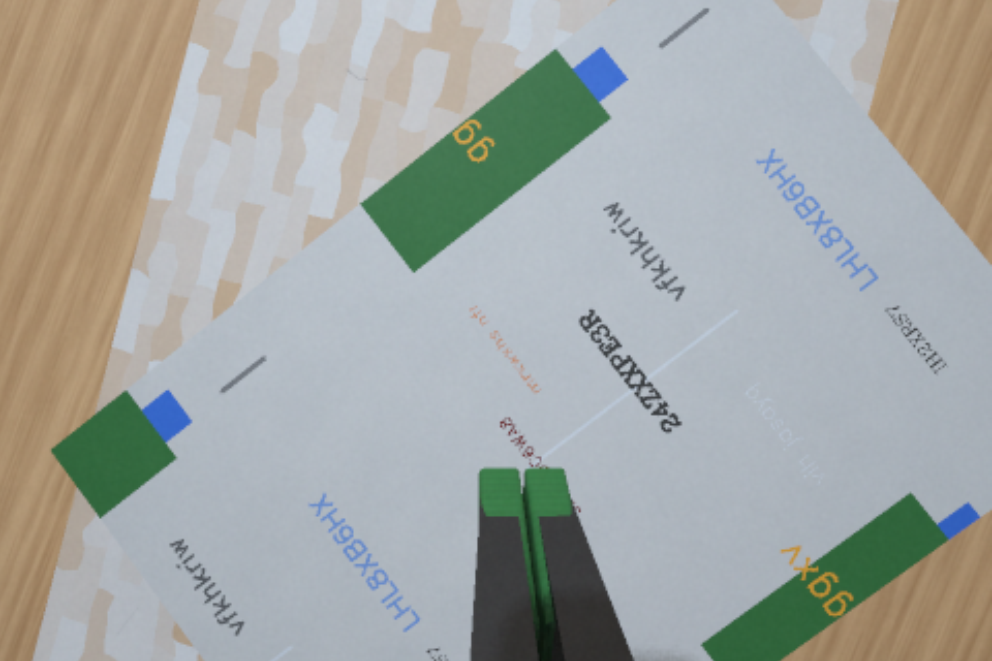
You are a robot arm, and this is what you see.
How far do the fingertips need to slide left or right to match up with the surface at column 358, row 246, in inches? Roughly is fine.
2 in to the left
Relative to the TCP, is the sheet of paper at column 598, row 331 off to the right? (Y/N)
Y
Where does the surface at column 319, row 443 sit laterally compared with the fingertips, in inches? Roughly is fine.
2 in to the left
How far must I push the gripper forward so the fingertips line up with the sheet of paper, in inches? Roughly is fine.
4 in
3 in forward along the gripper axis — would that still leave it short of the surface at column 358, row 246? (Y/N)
Y
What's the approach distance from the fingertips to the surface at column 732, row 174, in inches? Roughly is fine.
5 in
